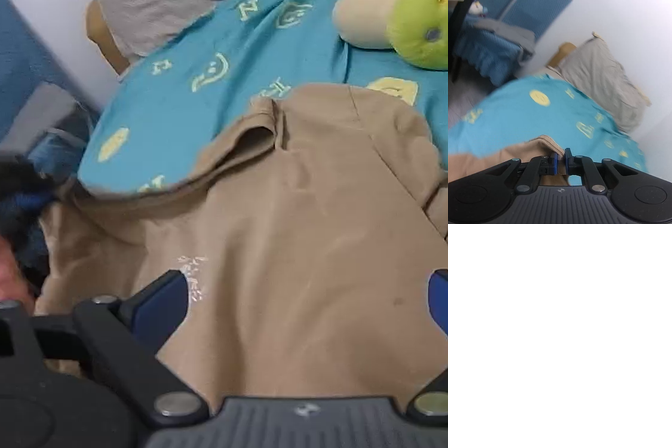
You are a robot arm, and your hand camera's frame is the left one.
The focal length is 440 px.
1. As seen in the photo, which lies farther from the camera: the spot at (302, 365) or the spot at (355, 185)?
The spot at (355, 185).
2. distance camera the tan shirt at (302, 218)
12.9 inches.
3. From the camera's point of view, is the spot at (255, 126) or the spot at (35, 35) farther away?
The spot at (35, 35).
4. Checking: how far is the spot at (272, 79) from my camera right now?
21.0 inches.
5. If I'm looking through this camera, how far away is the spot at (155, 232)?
16.5 inches.
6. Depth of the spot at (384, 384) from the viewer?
8.4 inches.
